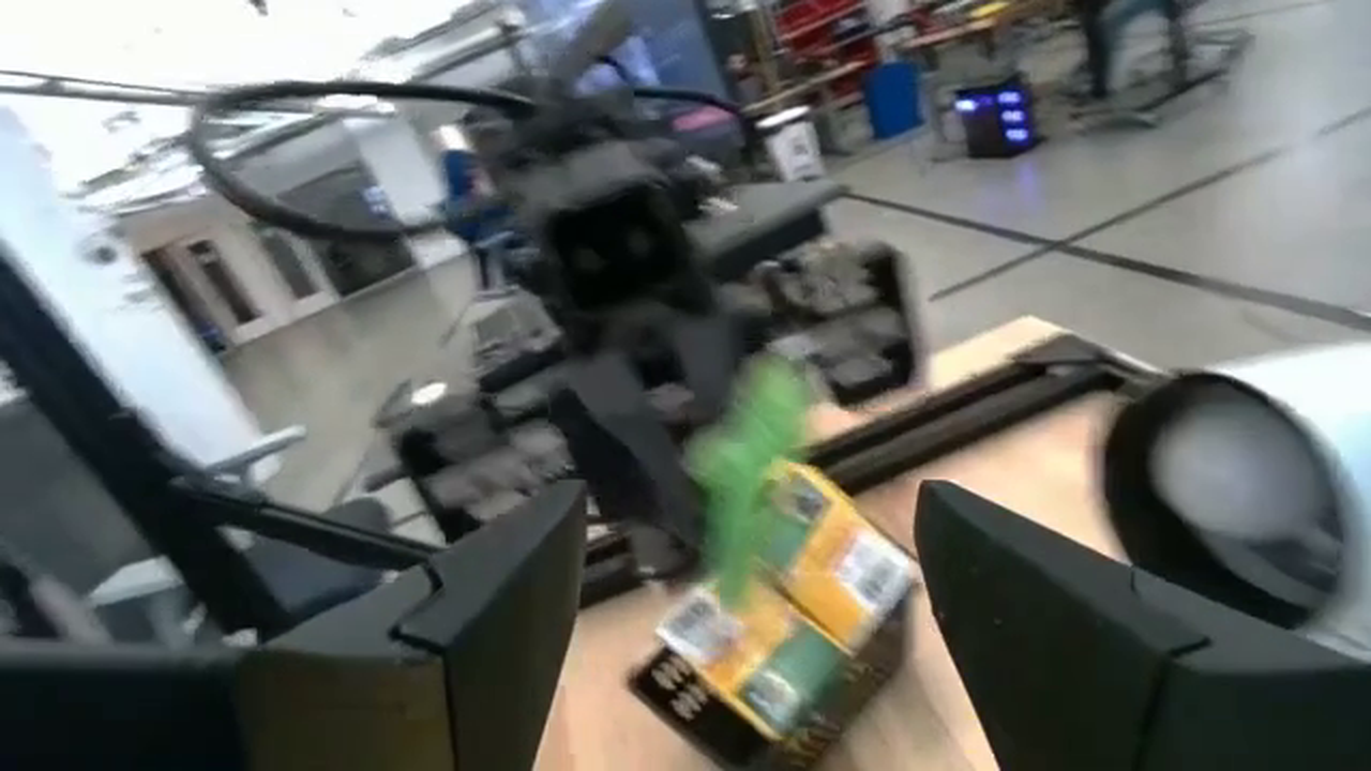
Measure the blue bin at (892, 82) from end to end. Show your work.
Real size ≈ 53.8 cm
Edges: (889, 63), (896, 135)
Apparent size = √((896 − 889)² + (135 − 63)²) = 72 px
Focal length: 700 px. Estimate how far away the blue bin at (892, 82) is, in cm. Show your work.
Distance from the camera = focal length × real size / apparent size = 700 × 53.8 / 72 = 523.1 cm
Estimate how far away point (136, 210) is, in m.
4.213
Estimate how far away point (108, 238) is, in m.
3.500
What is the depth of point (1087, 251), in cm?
292.3
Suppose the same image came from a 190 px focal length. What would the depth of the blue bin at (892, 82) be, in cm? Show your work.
Distance from the camera = focal length × real size / apparent size = 190 × 53.8 / 72 = 142.0 cm
